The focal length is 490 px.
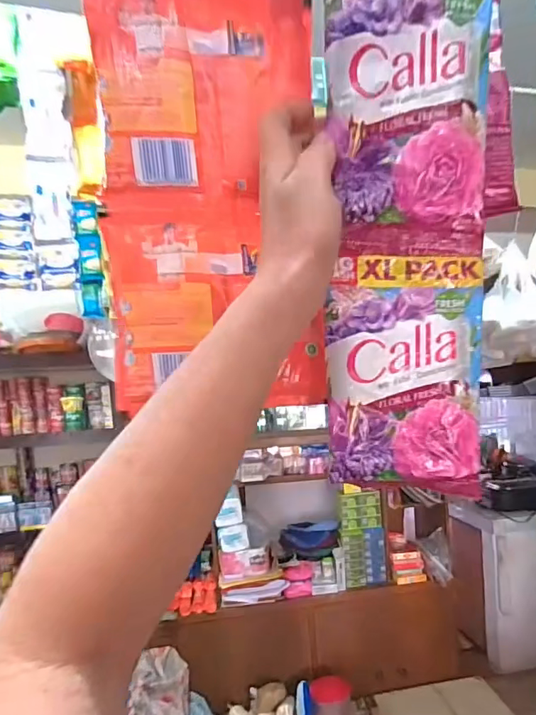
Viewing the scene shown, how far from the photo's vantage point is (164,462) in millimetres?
236

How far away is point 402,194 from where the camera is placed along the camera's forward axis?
1.158 ft

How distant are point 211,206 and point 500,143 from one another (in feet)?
0.744

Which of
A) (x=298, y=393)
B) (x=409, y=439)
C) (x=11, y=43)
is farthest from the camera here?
(x=11, y=43)

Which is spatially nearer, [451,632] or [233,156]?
[233,156]

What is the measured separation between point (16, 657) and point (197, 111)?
0.331 m

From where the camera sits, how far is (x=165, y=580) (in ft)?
0.770

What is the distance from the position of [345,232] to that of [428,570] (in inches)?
68.71

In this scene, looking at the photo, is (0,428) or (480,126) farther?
(0,428)

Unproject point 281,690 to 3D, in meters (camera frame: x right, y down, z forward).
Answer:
(0.045, 1.176, 1.566)

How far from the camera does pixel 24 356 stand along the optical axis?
2012mm

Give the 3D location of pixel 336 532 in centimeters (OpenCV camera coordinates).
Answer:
(27.1, 68.6, 180.1)

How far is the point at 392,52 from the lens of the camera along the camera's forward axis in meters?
0.349

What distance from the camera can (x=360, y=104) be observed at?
343 millimetres

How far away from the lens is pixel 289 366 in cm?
37.1

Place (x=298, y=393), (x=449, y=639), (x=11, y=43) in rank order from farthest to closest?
(x=449, y=639)
(x=11, y=43)
(x=298, y=393)

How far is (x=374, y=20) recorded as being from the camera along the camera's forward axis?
0.343 meters

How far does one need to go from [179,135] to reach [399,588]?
1834 millimetres

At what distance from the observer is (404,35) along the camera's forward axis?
13.74 inches

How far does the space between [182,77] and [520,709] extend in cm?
274.9

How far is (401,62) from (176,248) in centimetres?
19.0

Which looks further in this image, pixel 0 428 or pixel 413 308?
pixel 0 428

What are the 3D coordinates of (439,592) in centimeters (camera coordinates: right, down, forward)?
(67.3, 92.4, 173.3)
